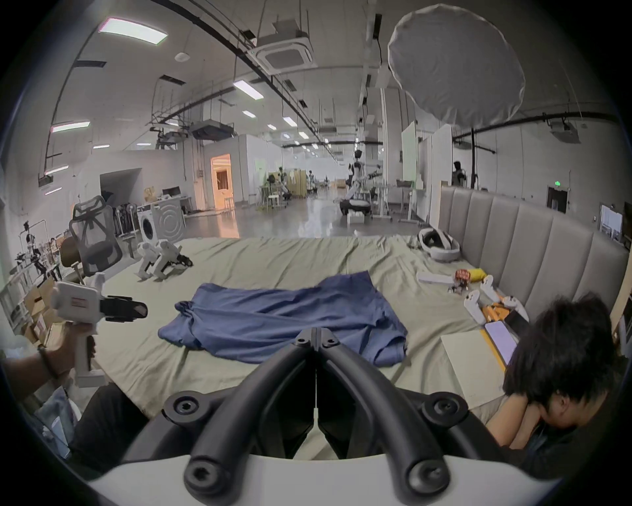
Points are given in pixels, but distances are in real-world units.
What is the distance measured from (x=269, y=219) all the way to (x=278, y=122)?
16.126 ft

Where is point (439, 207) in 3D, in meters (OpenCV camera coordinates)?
(0.765, -0.285, 0.973)

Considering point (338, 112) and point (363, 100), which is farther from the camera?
point (338, 112)

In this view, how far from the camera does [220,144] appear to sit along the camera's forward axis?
6.075 meters

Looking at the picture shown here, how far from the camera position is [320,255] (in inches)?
35.18

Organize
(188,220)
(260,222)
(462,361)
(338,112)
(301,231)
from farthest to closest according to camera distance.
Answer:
(338,112)
(188,220)
(260,222)
(301,231)
(462,361)

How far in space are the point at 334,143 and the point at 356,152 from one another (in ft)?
10.878

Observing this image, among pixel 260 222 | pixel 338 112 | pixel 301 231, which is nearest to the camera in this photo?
pixel 301 231

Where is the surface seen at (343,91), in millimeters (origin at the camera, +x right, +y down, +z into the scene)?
(1024, -6031, 5219)

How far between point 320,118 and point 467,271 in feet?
26.664

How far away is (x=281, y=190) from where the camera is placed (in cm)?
640.1

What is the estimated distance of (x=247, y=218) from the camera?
4.679m

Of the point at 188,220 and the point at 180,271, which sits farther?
the point at 188,220

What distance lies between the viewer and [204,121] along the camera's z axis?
4.602 meters

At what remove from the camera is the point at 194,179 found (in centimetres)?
599.8

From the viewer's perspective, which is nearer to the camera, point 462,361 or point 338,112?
point 462,361

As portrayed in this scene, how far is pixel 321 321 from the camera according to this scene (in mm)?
474

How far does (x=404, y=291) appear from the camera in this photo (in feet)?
1.883

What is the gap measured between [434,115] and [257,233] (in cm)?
313.7

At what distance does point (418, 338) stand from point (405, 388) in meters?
0.147

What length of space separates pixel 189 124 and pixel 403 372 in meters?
8.480

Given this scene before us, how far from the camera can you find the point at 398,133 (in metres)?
4.685

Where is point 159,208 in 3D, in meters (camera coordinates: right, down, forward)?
(-2.211, -0.643, 1.993)
